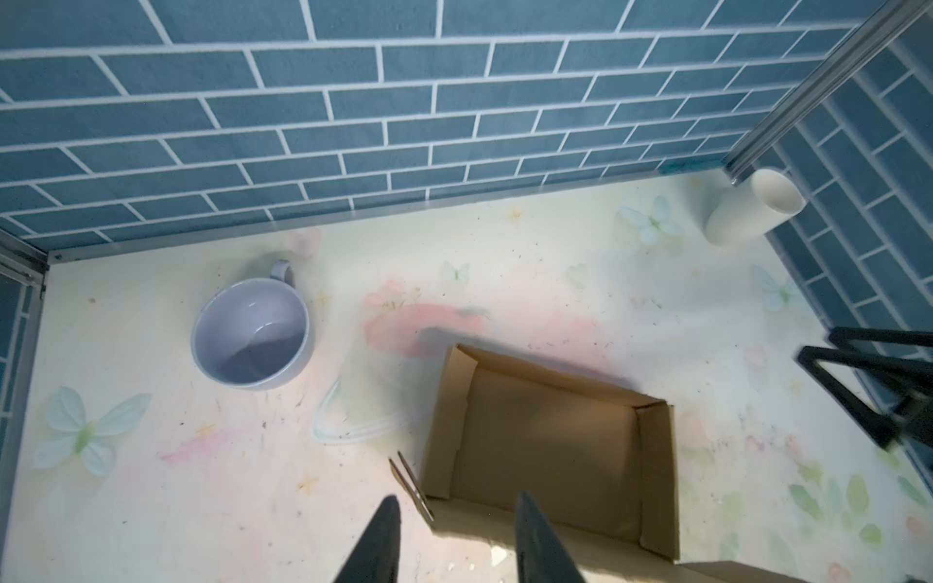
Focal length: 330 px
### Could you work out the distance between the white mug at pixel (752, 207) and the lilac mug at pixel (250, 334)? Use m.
0.759

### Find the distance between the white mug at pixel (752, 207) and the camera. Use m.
0.511

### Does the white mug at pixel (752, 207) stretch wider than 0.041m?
Yes.

